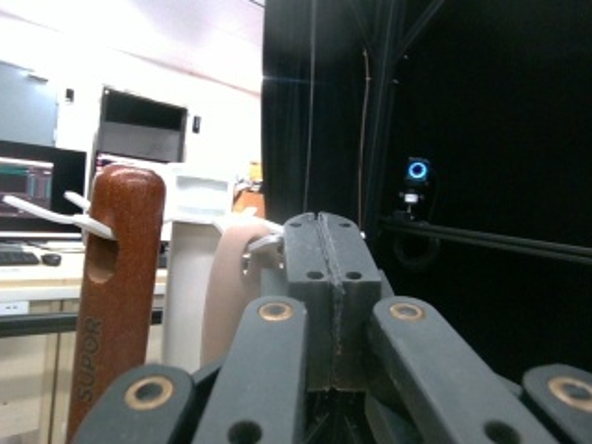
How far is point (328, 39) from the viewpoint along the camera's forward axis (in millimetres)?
1332

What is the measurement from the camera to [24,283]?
3.625 ft

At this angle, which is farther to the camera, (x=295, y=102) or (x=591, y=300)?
(x=295, y=102)

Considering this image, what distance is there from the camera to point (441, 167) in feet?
4.25

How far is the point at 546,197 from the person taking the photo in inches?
41.40

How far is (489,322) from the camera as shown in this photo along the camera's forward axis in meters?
1.18

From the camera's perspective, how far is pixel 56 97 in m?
3.45

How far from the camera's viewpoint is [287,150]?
1.49m

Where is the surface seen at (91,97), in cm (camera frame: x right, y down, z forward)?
(-188.2, -115.0, 357.6)

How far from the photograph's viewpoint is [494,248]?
1.13 meters

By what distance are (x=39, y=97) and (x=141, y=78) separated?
35.97 inches

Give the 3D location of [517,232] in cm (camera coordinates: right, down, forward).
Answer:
(59.9, 2.8, 111.2)

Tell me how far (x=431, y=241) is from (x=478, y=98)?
45.2cm

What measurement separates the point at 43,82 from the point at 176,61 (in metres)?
1.22

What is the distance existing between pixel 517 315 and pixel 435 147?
55.1 centimetres

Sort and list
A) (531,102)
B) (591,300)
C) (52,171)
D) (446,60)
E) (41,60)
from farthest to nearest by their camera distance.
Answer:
1. (41,60)
2. (52,171)
3. (446,60)
4. (531,102)
5. (591,300)

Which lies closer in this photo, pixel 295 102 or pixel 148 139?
pixel 295 102
